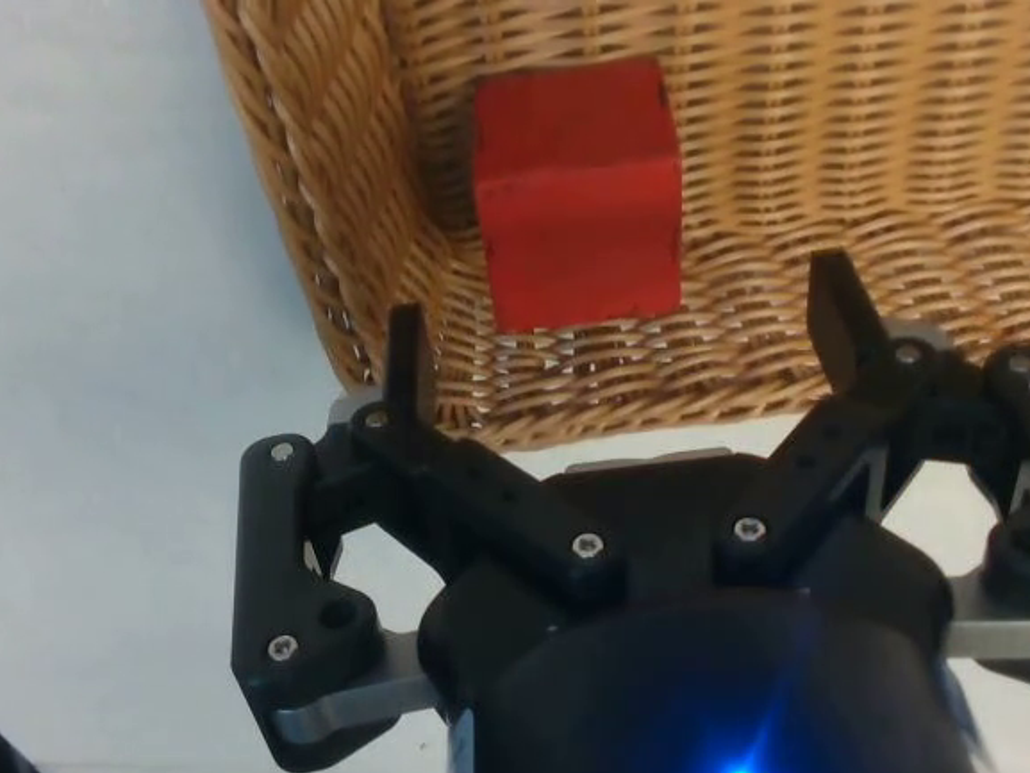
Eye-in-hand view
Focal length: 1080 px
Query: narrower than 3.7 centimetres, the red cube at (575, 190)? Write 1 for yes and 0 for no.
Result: 0
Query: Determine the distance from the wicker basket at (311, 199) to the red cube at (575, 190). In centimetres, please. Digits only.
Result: 6.3
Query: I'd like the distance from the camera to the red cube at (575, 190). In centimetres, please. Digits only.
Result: 26.2
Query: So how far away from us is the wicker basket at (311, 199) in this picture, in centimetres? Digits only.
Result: 26.1
